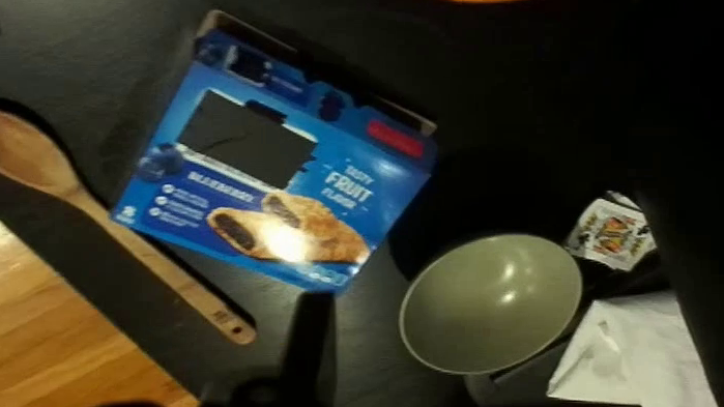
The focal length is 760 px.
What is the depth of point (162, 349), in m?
0.693
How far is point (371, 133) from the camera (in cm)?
56.2
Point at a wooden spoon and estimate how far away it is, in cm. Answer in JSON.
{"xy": [16, 149], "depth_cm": 53.7}
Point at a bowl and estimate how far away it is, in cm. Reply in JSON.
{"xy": [490, 304], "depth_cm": 72.5}
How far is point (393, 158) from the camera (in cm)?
57.4
